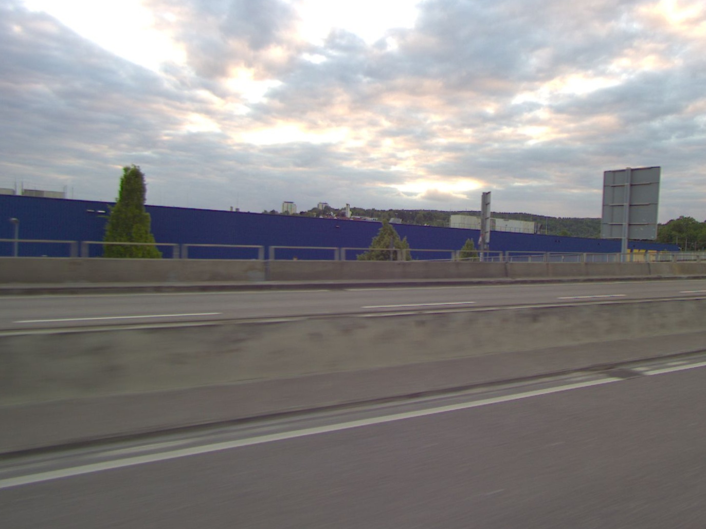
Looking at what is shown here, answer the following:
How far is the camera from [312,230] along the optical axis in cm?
5813

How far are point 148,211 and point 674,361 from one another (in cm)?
4900

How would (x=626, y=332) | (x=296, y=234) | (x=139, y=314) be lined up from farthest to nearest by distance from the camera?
1. (x=296, y=234)
2. (x=139, y=314)
3. (x=626, y=332)

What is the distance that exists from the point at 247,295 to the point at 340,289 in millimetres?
3092

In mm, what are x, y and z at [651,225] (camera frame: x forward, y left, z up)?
(24099, -14958, 1877)

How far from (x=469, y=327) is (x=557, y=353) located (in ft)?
4.58

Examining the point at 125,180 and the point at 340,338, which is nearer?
the point at 340,338

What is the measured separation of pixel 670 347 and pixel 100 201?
160 feet

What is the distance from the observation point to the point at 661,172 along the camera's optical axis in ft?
78.0

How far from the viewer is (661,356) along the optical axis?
23.1 ft

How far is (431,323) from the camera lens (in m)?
6.17

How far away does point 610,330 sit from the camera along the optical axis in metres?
7.58

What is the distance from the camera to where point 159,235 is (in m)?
49.9

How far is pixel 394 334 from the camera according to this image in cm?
591

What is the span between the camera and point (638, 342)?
7522 mm

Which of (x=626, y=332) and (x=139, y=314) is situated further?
(x=139, y=314)

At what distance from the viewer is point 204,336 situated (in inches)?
197

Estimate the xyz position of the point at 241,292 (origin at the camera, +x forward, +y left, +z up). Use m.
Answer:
(13.83, 2.93, -0.71)

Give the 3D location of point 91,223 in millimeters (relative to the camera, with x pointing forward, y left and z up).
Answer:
(47013, 22988, 3522)

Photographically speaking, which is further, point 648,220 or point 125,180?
point 125,180

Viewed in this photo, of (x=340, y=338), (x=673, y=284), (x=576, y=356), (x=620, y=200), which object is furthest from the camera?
(x=620, y=200)

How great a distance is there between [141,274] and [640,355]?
11.6 m

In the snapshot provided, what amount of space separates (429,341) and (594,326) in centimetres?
302
